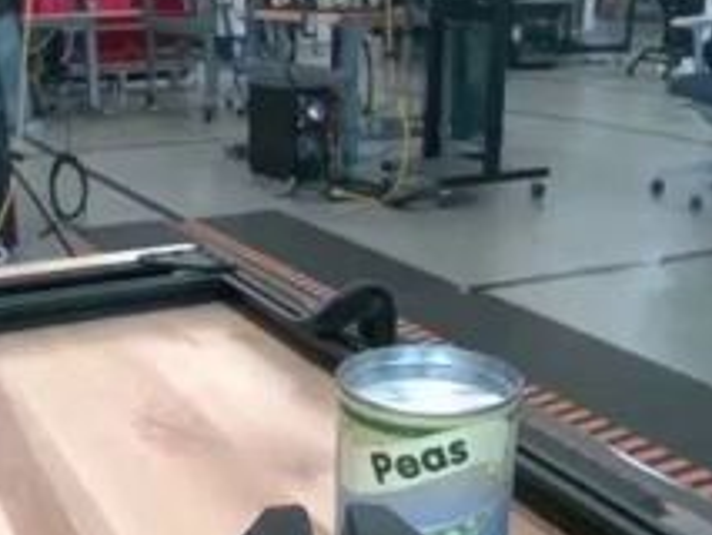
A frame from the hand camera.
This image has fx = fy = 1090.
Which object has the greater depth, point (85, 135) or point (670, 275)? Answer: I think point (85, 135).
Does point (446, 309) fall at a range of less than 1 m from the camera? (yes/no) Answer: No.
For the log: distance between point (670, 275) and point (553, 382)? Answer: roughly 1.12 m
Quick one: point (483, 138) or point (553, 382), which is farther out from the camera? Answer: It would be point (483, 138).
